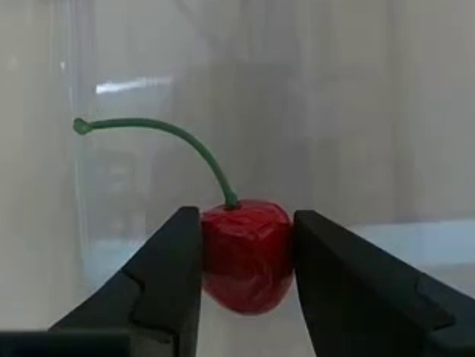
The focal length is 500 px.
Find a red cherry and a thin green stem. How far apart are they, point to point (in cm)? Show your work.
Red cherry: pixel (247, 275), depth ≈ 9.9 cm
Thin green stem: pixel (83, 126), depth ≈ 14.0 cm
Offset across the image ≈ 5.2 cm
Depth offset = 14.0 - 9.9 = 4.1 cm
Total distance = √(offset across the image² + depth offset²) = √(5.2² + 4.1²) = 6.6 cm
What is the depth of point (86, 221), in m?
0.142
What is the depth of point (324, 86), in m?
0.135
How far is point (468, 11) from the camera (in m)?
0.132
